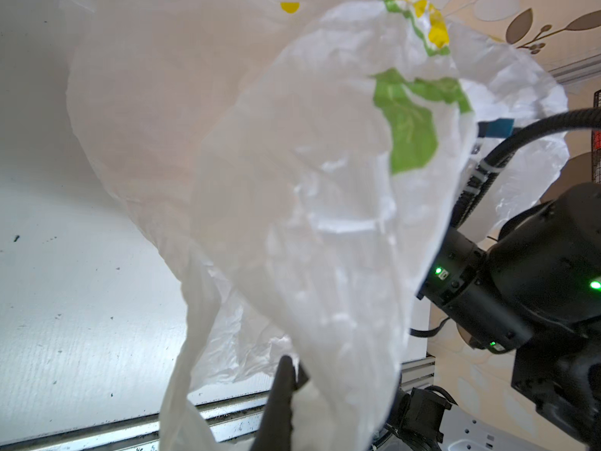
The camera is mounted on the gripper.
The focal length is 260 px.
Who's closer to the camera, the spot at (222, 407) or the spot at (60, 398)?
The spot at (60, 398)

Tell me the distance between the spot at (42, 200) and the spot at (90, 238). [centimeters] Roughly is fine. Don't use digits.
Four centimetres

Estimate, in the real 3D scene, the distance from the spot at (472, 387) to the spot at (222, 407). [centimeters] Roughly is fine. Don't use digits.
Sixty-nine centimetres

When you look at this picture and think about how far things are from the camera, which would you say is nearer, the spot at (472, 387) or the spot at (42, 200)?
The spot at (42, 200)

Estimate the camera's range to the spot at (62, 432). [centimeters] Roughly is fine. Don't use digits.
Twenty-two centimetres

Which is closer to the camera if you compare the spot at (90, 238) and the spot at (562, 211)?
The spot at (562, 211)

